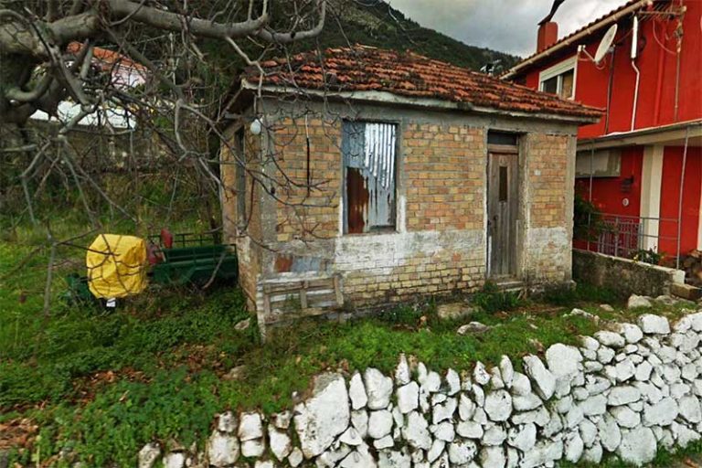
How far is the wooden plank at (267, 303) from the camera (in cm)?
503.1
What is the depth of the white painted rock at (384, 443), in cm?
353.1
